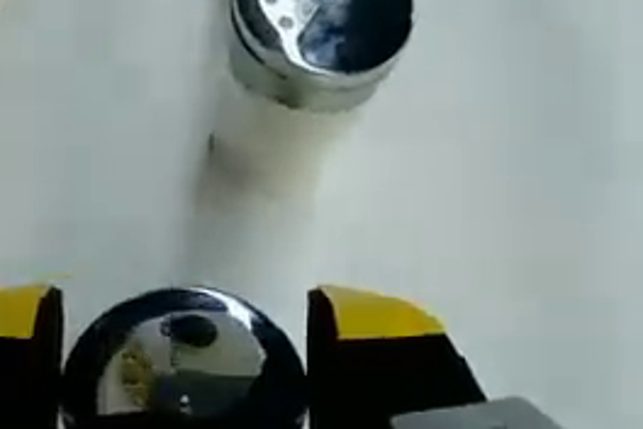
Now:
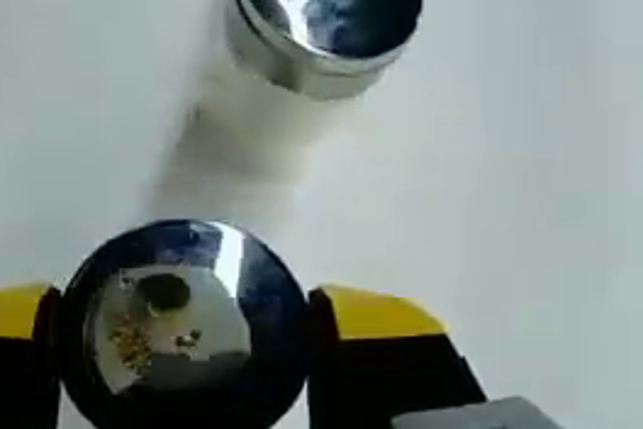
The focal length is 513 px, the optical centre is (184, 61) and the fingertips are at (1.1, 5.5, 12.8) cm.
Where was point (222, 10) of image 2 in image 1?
[222, 44]
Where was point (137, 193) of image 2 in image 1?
[159, 222]
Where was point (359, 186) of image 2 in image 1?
[376, 197]
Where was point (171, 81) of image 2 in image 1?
[178, 119]
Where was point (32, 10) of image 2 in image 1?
[33, 71]
